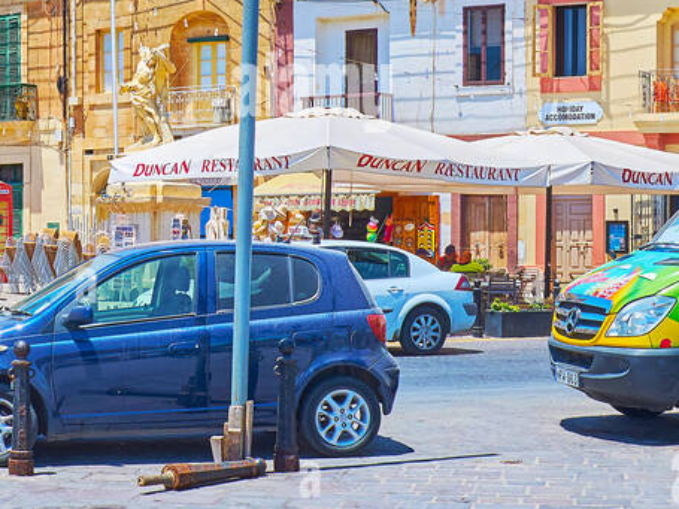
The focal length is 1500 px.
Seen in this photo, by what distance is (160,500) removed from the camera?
8.89m

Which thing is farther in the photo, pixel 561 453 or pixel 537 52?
pixel 537 52

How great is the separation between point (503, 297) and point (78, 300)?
41.3 feet

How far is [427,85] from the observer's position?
1195 inches

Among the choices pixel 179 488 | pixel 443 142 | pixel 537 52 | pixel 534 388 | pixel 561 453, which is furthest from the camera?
pixel 537 52

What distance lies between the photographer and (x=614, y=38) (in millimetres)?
28745

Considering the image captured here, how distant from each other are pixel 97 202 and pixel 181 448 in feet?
71.3

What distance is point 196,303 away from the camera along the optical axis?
33.7 ft

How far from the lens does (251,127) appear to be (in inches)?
384

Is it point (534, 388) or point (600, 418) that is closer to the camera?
point (600, 418)

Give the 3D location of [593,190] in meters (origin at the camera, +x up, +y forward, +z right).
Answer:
(1.00, 23.34, 3.94)

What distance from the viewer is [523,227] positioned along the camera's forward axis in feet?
96.9

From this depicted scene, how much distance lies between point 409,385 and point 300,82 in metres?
17.2

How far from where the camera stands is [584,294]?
1163cm

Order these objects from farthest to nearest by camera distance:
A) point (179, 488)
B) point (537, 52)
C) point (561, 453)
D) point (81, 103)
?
point (81, 103) > point (537, 52) > point (561, 453) > point (179, 488)

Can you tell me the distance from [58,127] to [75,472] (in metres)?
26.8

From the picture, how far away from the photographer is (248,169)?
9.85 meters

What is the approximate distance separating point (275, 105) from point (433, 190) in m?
6.58

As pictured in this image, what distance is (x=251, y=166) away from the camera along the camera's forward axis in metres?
9.92

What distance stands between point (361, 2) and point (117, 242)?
776 centimetres

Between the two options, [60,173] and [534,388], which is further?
[60,173]

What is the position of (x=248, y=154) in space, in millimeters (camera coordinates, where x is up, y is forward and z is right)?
(655, 9789, -596)

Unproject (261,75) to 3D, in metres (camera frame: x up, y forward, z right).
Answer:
(3.90, 32.52, -1.69)
